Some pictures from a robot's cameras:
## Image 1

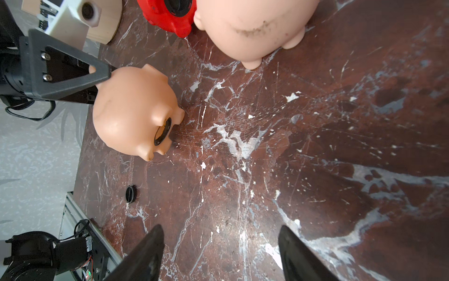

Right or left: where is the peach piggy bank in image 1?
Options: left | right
left
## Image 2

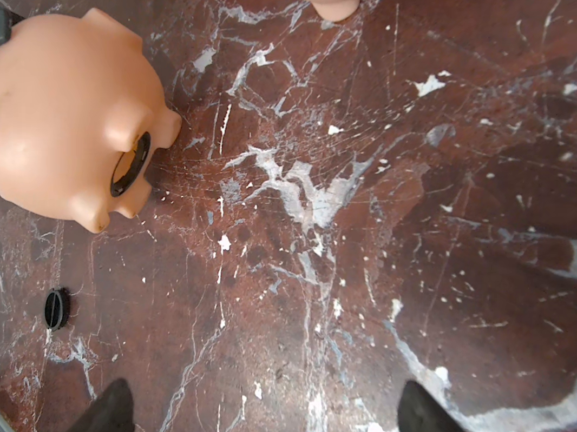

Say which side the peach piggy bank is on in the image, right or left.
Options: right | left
left
